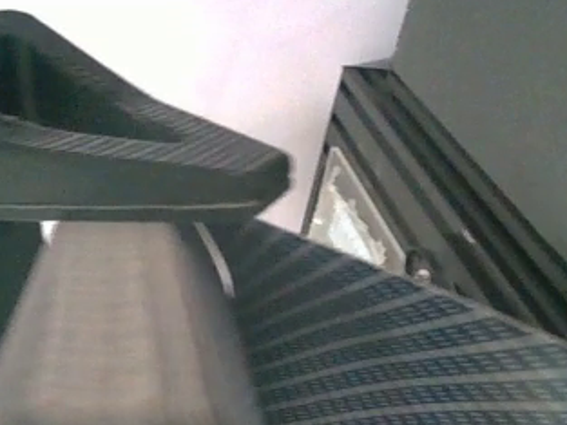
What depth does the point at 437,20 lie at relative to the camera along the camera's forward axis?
45.9 centimetres

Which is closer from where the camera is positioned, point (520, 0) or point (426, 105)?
point (520, 0)

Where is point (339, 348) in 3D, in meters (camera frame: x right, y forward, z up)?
(0.008, 0.098, -0.019)

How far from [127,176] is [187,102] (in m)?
0.498

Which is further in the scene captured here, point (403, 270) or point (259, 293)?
point (403, 270)

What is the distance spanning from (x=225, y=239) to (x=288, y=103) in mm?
518

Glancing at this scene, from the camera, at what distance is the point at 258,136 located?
0.621 meters

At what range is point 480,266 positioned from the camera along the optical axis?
1.323 ft

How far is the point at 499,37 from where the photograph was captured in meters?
0.397

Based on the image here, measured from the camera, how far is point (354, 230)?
56.6 cm

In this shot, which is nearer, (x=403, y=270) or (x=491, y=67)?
(x=491, y=67)

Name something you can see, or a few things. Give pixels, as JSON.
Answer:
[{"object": "top card", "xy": [471, 422]}]

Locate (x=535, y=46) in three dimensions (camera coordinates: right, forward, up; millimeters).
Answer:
(126, 366, 84)

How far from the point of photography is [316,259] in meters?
0.097

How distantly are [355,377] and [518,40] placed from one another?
0.325 m

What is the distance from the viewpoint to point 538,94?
0.363 m

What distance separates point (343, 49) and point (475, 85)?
0.194 m

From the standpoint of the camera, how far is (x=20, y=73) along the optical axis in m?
0.146
